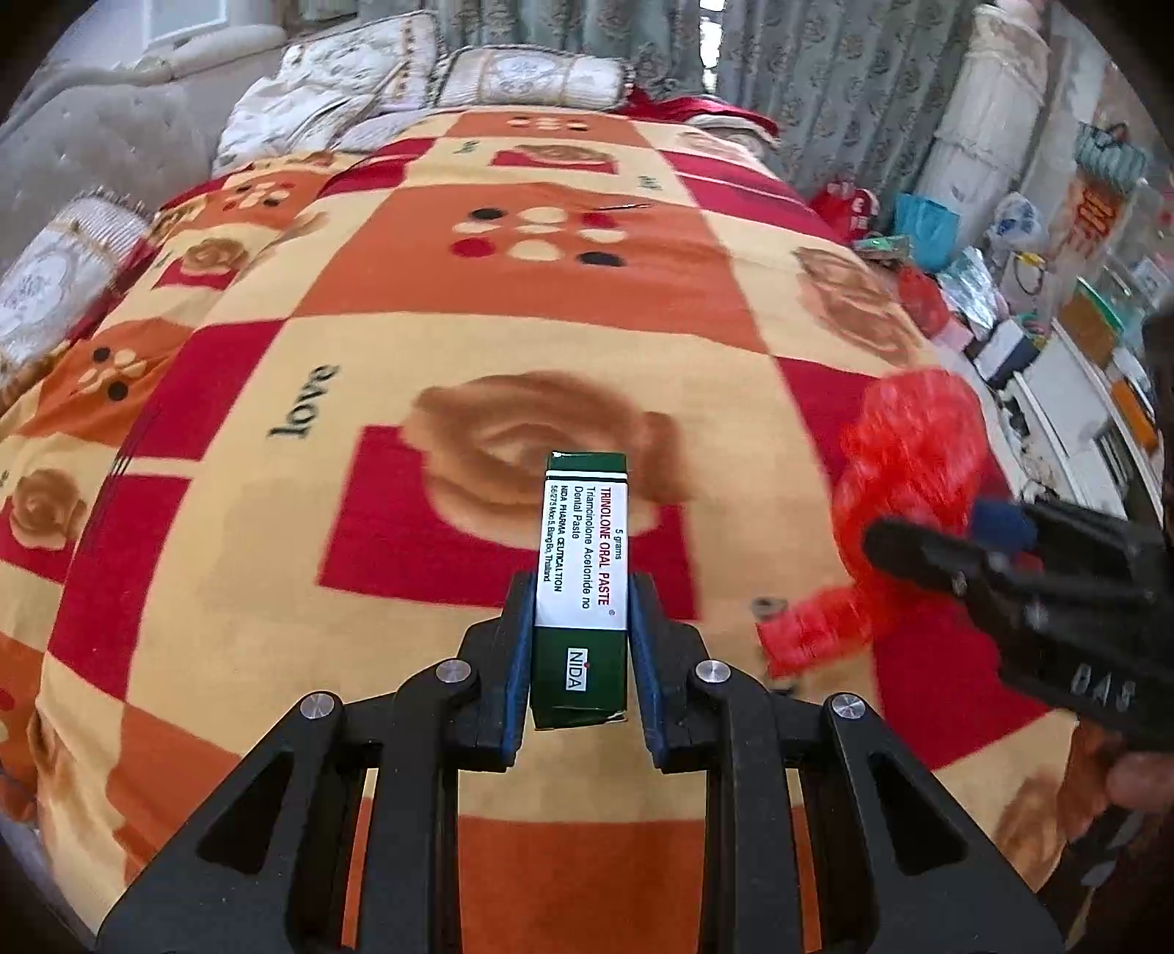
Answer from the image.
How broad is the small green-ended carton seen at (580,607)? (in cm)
Roughly 2.2 cm.

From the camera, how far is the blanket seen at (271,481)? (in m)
0.187 m from the camera.

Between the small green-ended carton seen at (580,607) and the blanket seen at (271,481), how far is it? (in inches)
Around 6.9 in, point to point.

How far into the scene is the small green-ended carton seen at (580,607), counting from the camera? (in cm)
The camera is 10.8 cm from the small green-ended carton seen at (580,607).

